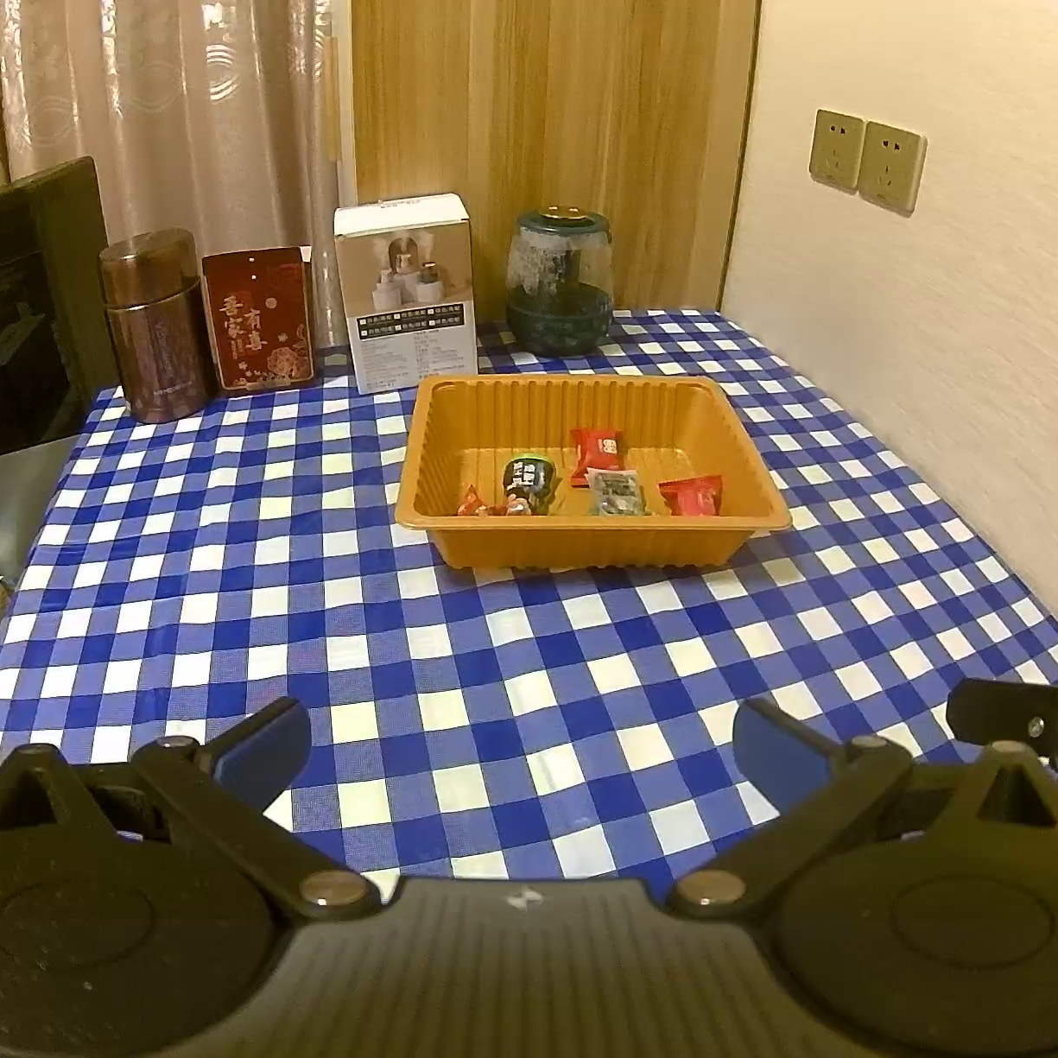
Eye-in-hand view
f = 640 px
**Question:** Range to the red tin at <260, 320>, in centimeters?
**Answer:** 60.5

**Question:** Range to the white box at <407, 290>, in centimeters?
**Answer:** 60.1

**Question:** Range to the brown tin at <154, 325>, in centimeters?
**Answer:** 54.9

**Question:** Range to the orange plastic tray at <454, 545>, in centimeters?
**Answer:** 44.2

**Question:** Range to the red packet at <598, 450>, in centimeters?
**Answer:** 54.6

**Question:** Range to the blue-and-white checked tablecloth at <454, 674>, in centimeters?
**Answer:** 40.3

